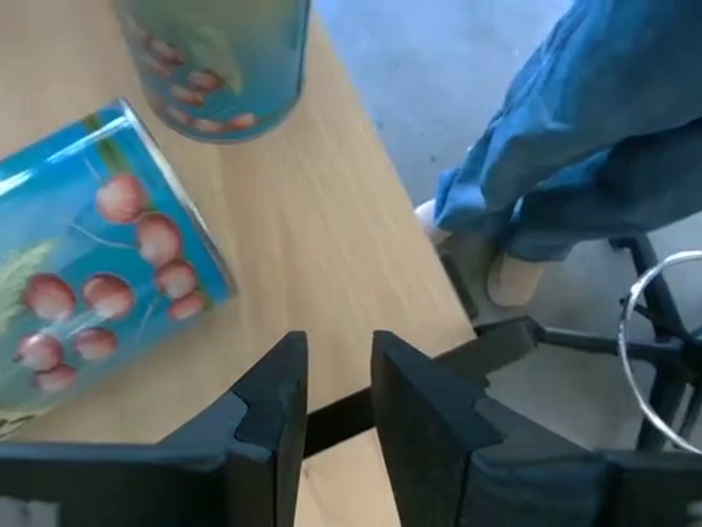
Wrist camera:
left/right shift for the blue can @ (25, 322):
7.4 cm to the left
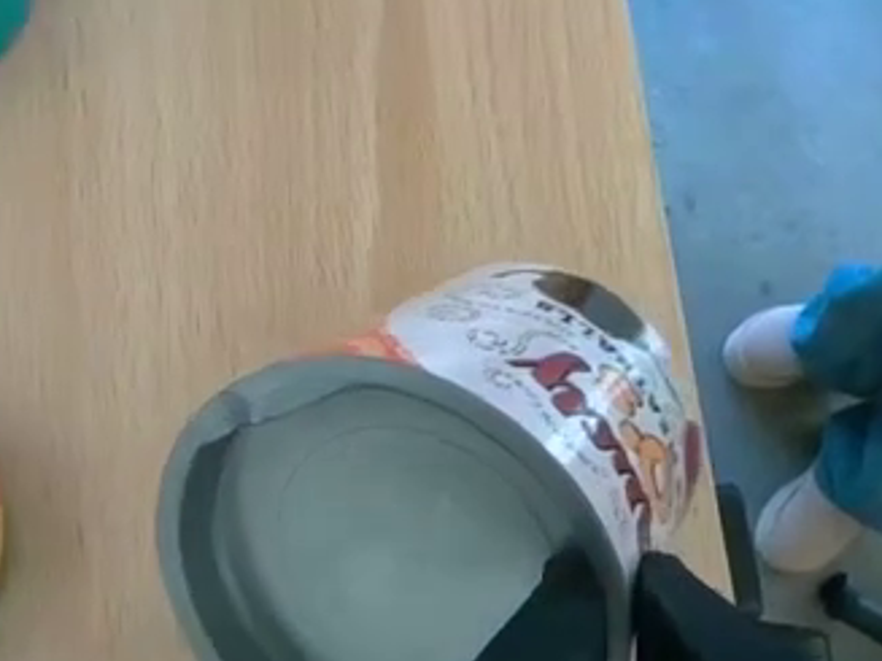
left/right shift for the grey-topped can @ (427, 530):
2.4 cm to the left
